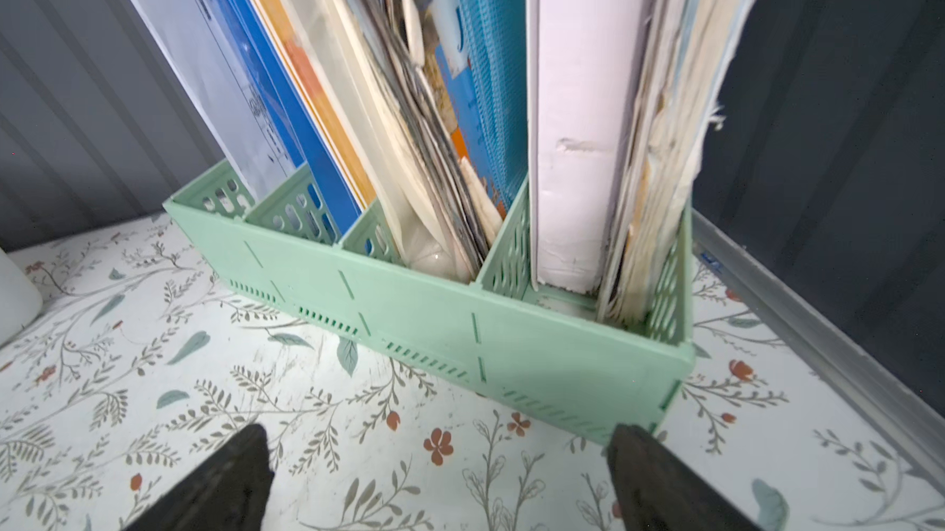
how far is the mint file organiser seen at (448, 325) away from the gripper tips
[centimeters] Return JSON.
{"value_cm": 8.8}
